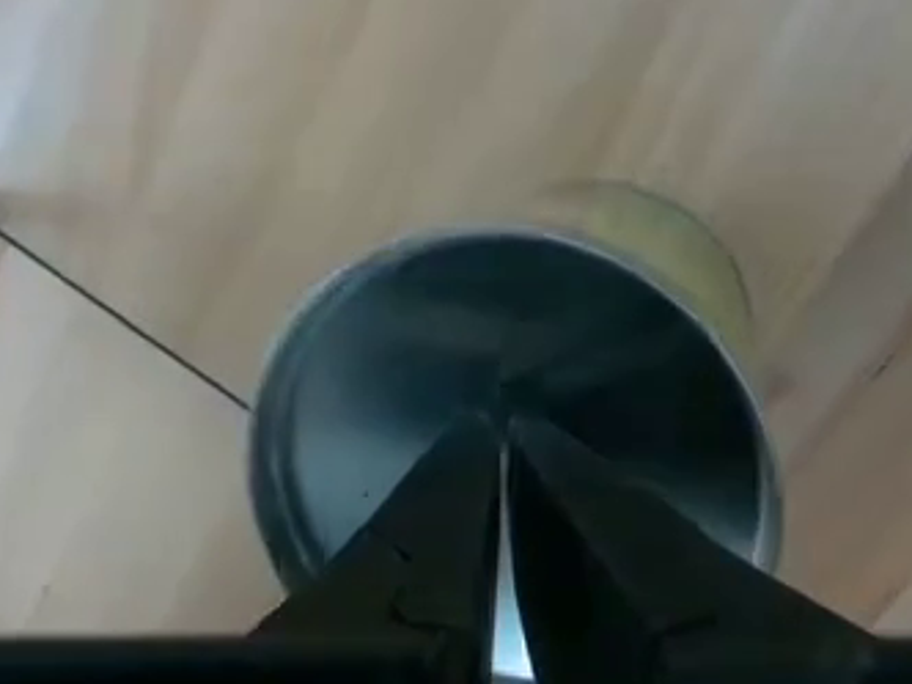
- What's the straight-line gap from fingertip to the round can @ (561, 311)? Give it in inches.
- 0.7 inches in a straight line.
